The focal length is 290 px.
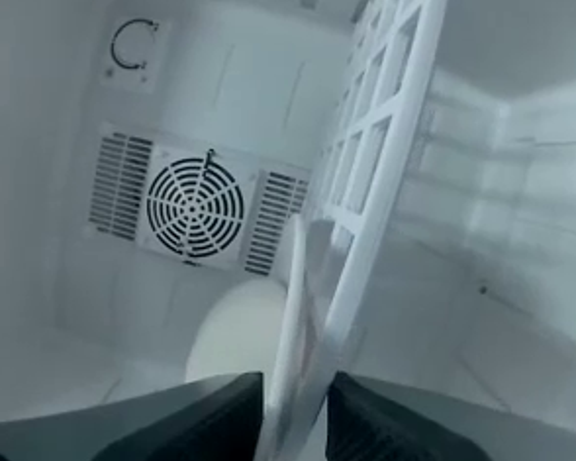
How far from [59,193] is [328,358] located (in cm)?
26.0

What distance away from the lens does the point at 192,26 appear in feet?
0.682

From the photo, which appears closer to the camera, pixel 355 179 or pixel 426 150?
pixel 355 179

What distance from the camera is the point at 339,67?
0.715ft

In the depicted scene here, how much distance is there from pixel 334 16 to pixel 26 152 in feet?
0.834

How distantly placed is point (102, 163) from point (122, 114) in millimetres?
45

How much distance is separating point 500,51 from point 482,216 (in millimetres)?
137

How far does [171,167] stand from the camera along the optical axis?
226mm

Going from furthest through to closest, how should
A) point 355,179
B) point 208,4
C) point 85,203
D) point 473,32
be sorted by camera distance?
point 85,203, point 208,4, point 473,32, point 355,179

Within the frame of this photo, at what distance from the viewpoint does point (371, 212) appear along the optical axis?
0.089 metres

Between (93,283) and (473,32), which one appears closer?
(473,32)

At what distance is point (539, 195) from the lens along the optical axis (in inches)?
7.20

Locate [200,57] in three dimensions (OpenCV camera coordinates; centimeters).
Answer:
(-7.0, -13.8, 21.4)

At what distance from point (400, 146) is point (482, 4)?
5.68 inches

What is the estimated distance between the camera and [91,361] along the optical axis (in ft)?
0.786

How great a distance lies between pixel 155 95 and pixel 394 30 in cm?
19.1

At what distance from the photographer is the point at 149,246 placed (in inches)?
9.43

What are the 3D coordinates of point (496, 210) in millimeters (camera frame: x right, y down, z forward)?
(179, -17, 224)

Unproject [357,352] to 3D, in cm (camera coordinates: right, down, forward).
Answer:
(6.6, 11.5, 26.6)

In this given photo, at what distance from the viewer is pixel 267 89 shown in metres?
0.221

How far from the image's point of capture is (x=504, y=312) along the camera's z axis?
19.5 cm

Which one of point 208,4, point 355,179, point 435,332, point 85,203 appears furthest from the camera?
point 435,332

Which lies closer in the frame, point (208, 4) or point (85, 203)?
point (208, 4)
